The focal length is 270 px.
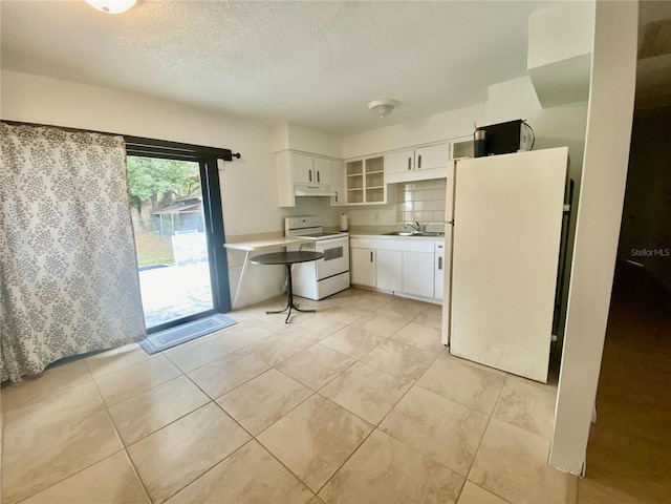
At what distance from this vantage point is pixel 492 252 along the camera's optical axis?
1999 millimetres

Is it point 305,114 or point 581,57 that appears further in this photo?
point 305,114

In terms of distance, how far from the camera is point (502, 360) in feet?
6.76

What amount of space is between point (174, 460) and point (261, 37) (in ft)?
8.26

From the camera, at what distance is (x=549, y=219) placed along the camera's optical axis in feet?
5.81

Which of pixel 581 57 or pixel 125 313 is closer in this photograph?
pixel 581 57

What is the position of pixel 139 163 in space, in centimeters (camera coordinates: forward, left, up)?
(273, 195, 89)

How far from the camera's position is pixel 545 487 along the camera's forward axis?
1.21 metres

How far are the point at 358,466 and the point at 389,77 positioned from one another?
9.18ft

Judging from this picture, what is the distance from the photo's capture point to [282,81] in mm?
2395

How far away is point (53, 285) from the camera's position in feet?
7.20

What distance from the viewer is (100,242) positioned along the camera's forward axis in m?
2.38

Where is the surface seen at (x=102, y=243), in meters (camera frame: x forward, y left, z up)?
(2.39, 2.04, 0.08)

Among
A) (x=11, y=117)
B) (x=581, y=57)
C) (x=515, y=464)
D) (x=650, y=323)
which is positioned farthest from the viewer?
(x=650, y=323)

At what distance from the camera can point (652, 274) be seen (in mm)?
4871

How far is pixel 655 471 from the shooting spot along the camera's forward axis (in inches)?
49.9

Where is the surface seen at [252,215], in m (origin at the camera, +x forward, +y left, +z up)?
(3.60, 1.10, 0.48)

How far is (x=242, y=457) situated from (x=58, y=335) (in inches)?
79.8

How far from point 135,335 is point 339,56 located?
3046 mm

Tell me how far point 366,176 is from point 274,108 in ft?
5.86

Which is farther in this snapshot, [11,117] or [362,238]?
[362,238]

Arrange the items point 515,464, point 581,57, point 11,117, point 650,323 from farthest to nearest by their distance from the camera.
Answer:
point 650,323 > point 11,117 > point 581,57 > point 515,464

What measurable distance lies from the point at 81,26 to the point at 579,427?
3.39 metres
